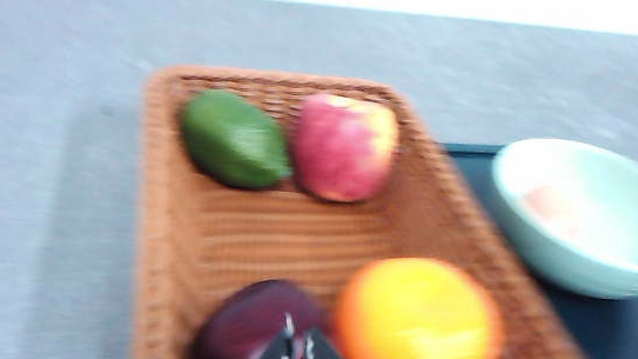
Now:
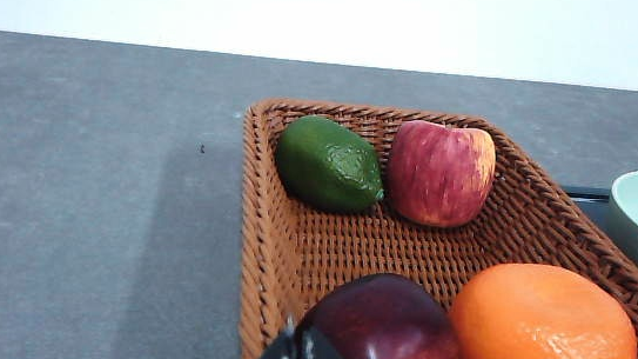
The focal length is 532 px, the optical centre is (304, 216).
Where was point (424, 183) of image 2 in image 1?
[325, 163]
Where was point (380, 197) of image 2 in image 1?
[284, 174]
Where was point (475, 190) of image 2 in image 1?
[373, 169]
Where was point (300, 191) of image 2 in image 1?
[206, 166]
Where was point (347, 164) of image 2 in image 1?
[250, 145]
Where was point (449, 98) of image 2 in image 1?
[368, 39]
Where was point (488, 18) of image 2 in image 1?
out of view
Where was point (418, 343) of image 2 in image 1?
hidden
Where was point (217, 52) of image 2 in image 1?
out of view
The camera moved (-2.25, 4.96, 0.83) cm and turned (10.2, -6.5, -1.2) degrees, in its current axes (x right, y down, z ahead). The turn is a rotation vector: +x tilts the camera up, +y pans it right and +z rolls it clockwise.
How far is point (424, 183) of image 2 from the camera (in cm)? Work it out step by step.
In image 1: (325, 163)
Lens distortion: small
Without the rotation = (325, 163) rotated by (-10.2, 6.5, 1.2) degrees = (386, 259)
Disparity in y = 259 - 183 = 76 px
Pixels from centre = 259 - 216 = 43 px
Depth = (focal length * move down - pixels from centre * move ahead) / disparity = (532 * 4.96 - 43 * 0.83) / 76 = (2638.72 - 35.69) / 76 = 2603.03 / 76 = 34.3 cm
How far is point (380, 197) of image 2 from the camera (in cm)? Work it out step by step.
In image 1: (284, 174)
Lens distortion: small
Without the rotation = (284, 174) rotated by (-10.2, 6.5, 1.2) degrees = (345, 269)
Disparity in y = 269 - 197 = 72 px
Pixels from centre = 269 - 216 = 53 px
Depth = (focal length * move down - pixels from centre * move ahead) / disparity = (532 * 4.96 - 53 * 0.83) / 72 = (2638.72 - 43.99) / 72 = 2594.73 / 72 = 36.0 cm
